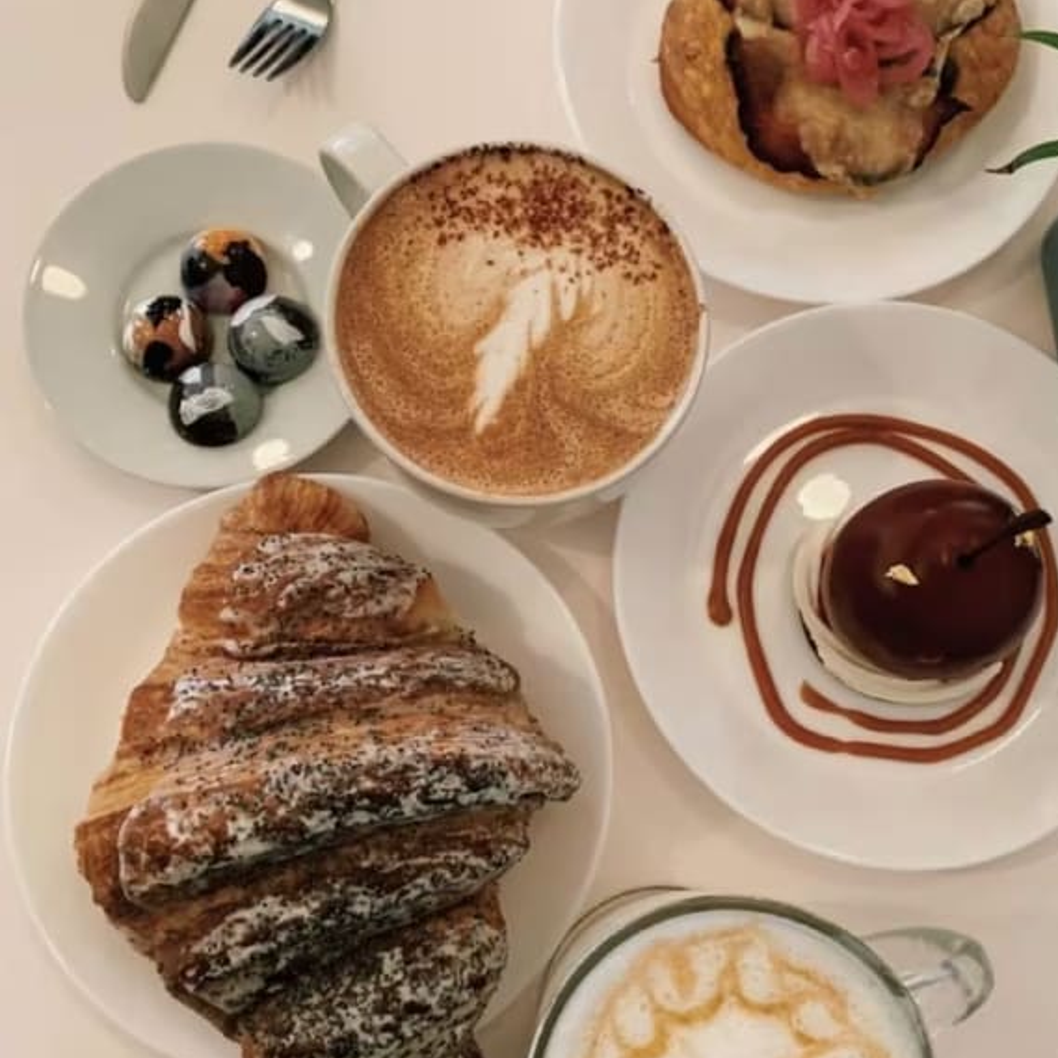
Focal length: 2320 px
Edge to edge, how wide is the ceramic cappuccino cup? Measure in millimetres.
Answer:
approximately 103 millimeters
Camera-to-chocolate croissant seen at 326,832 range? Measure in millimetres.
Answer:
approximately 619 millimeters
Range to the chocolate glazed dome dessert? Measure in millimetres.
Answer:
approximately 669 millimeters
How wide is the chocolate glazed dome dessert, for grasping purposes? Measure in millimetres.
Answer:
approximately 65 millimeters
